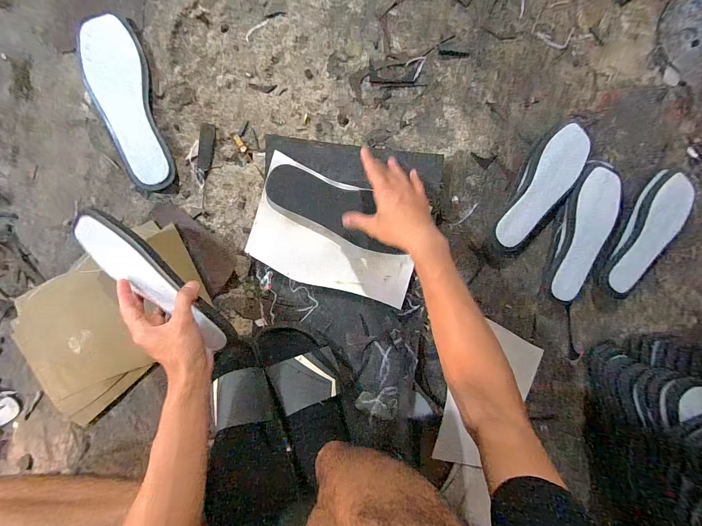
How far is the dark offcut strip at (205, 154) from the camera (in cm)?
50.6
